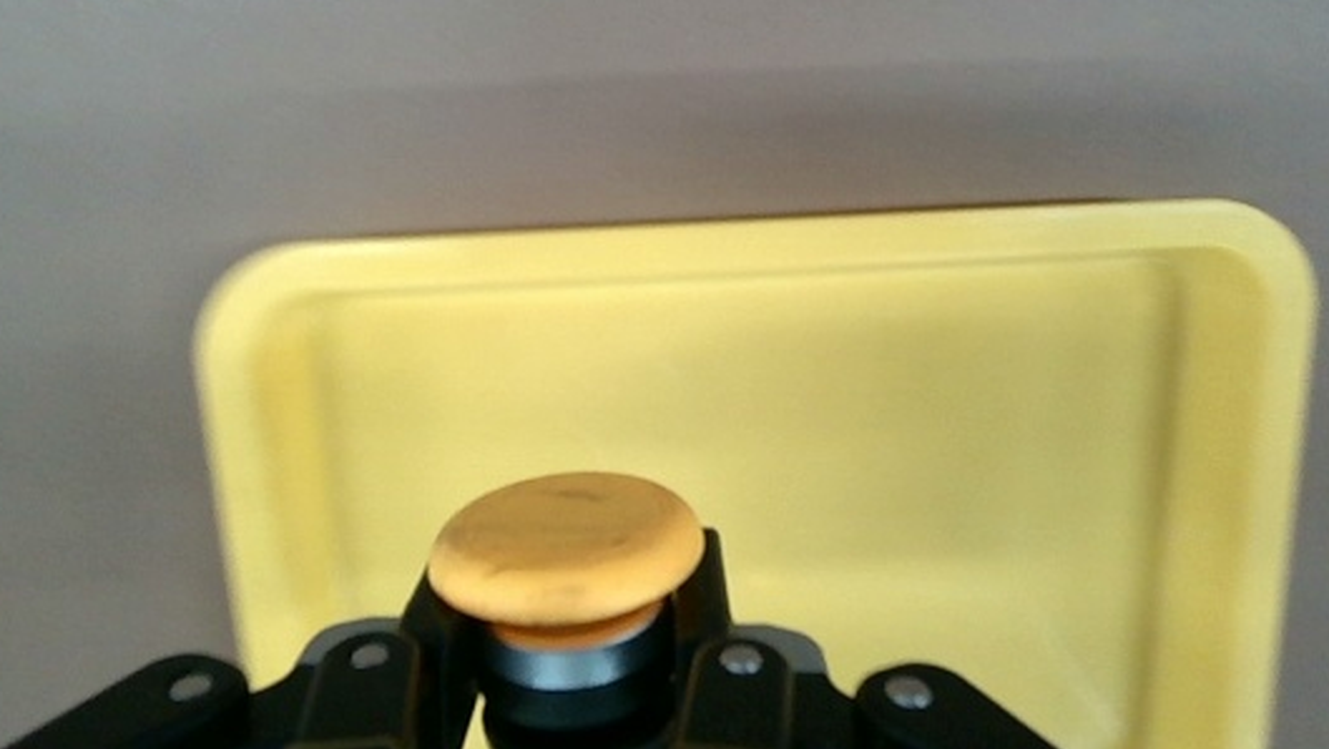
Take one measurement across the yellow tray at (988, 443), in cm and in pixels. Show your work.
Actual size ≈ 34.0 cm
Edge pixels: (203, 408), (1290, 526)
Apparent size = √((1290 − 203)² + (526 − 408)²) = 1093 px
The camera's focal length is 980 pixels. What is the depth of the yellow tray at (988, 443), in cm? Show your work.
Depth = focal length × actual size / apparent size = 980 × 34.0 / 1093 = 30.5 cm
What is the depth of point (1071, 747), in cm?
35.7
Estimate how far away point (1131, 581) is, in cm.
34.2
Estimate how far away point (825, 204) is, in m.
0.307
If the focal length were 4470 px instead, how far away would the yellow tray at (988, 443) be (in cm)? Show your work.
Depth = focal length × actual size / apparent size = 4470 × 34.0 / 1093 = 139.0 cm
